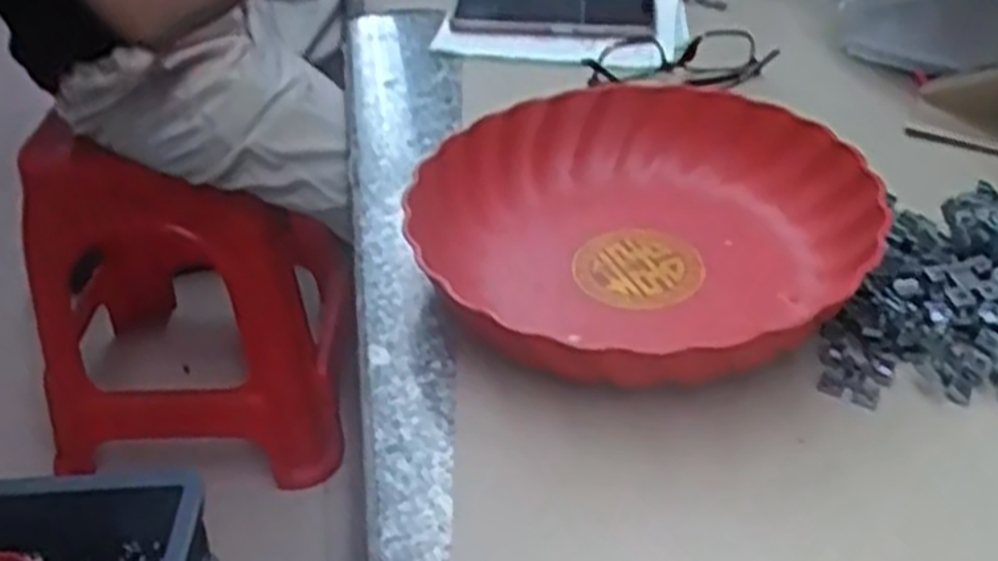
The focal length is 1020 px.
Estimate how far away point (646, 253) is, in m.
0.521
